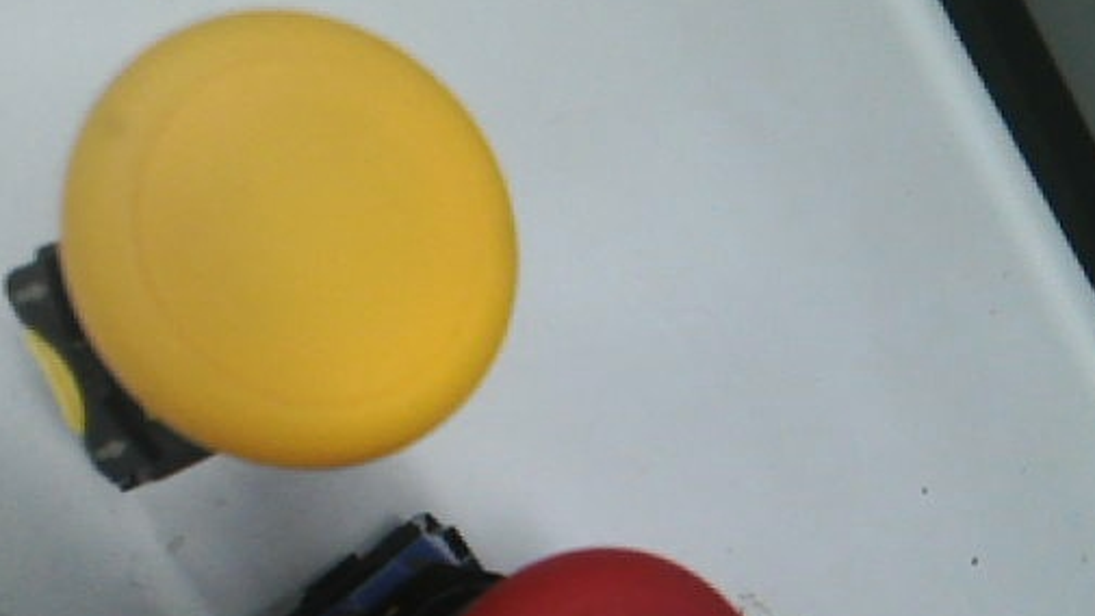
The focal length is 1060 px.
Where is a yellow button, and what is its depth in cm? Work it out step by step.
Position in the image: (289, 248)
Endpoints: (66, 194), (515, 284)
Size in pixels = √((515 − 66)² + (284 − 194)²) = 458 px
Actual size ≈ 3.7 cm
Depth = focal length × actual size ÷ size in pixels = 1060 × 3.7 ÷ 458 = 8.6 cm
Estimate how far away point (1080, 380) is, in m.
0.241
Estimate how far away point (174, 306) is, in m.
0.083
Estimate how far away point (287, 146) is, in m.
0.087
